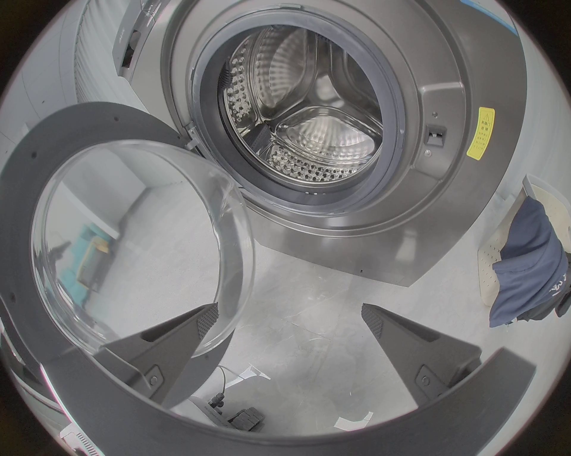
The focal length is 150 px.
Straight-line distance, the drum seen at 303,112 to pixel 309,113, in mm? Approximately 18 millimeters.
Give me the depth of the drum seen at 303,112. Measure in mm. Approximately 403 millimeters.
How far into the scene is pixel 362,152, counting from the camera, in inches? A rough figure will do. Approximately 16 inches.
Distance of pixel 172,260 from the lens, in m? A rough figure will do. Approximately 0.90 meters.
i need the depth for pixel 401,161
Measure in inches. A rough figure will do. Approximately 6 inches.
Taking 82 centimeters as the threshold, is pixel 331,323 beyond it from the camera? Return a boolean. False
